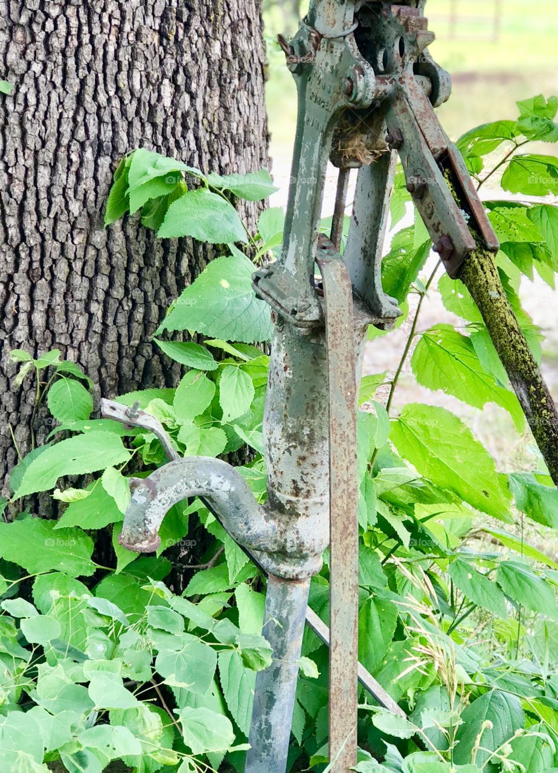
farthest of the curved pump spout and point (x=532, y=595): point (x=532, y=595)
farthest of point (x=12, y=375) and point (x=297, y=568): point (x=12, y=375)
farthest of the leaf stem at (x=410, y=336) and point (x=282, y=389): the leaf stem at (x=410, y=336)
